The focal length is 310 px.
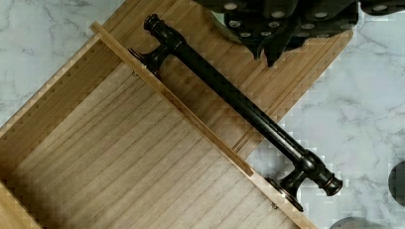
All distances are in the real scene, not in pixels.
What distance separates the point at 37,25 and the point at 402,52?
1.878 ft

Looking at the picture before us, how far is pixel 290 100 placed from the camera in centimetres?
43.9

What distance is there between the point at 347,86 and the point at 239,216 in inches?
9.74

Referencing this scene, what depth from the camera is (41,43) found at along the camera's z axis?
495 millimetres

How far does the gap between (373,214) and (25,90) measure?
21.61 inches

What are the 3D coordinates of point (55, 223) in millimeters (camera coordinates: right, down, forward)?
(-203, 151, 427)

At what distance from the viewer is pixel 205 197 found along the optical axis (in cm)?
42.0

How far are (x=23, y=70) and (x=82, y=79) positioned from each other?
0.510 feet

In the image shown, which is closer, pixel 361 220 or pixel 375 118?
pixel 361 220

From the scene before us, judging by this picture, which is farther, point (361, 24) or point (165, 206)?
point (361, 24)

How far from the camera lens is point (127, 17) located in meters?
0.473

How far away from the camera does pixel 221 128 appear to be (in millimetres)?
442

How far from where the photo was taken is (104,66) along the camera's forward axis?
0.421 meters

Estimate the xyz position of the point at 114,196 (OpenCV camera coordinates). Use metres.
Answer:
(-0.122, 0.114, 0.428)

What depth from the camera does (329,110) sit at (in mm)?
453

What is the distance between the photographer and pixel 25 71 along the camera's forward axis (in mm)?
490
